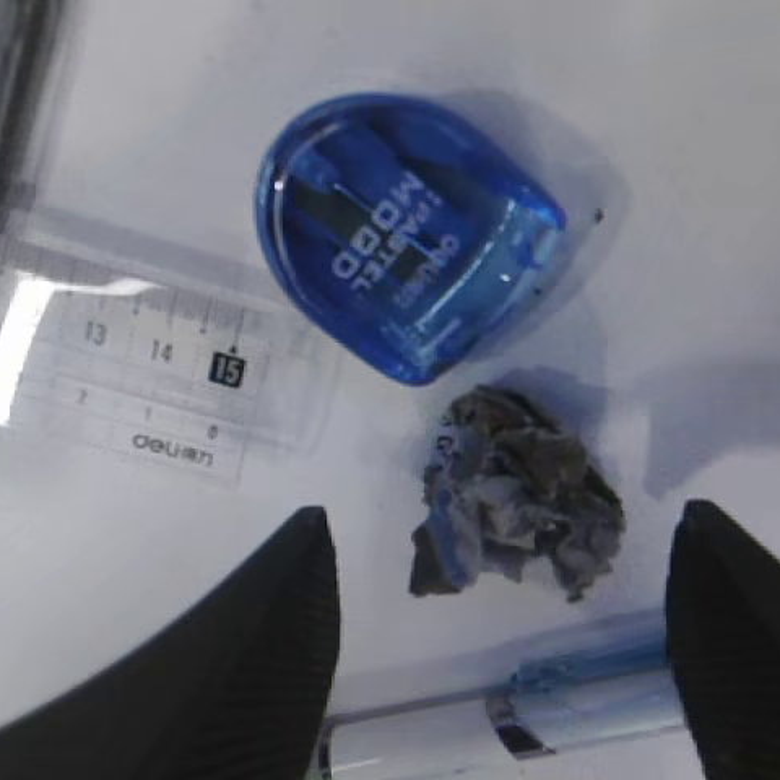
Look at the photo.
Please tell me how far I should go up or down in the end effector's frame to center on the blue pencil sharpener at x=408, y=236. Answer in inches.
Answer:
Up: 1.7 in
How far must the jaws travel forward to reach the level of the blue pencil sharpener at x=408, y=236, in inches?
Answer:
0.3 in
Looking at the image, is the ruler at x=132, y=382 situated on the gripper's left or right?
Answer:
Left
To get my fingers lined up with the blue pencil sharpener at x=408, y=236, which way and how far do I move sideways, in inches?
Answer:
Left: 0.5 in
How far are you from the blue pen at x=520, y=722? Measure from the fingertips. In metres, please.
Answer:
0.046 m
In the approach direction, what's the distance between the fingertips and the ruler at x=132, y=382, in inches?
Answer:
0.6 in
